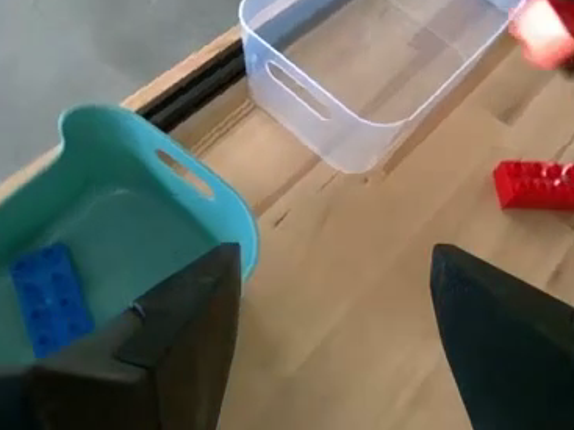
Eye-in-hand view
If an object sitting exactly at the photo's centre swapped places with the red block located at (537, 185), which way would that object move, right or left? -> right
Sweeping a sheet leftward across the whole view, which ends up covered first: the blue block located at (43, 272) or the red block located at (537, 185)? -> the red block
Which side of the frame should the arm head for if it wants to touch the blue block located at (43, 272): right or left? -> left
